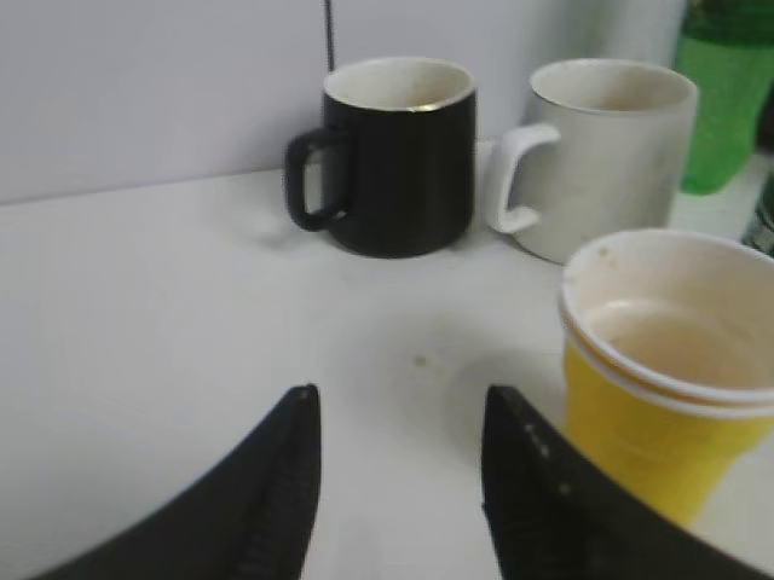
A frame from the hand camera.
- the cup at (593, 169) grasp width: 9.3 cm
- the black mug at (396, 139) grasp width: 10.1 cm
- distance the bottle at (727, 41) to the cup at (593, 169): 12.3 cm
